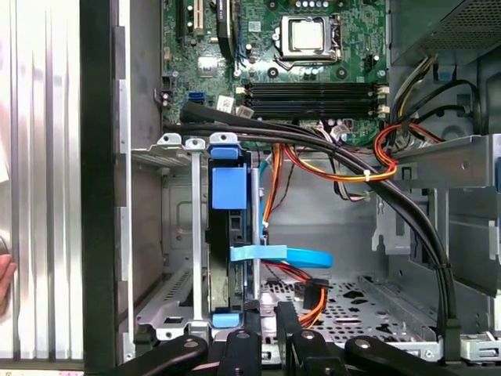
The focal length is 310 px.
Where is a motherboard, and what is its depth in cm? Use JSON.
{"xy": [277, 60], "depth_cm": 33.3}
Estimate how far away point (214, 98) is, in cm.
33.3
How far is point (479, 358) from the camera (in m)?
0.185
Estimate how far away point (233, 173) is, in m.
0.194
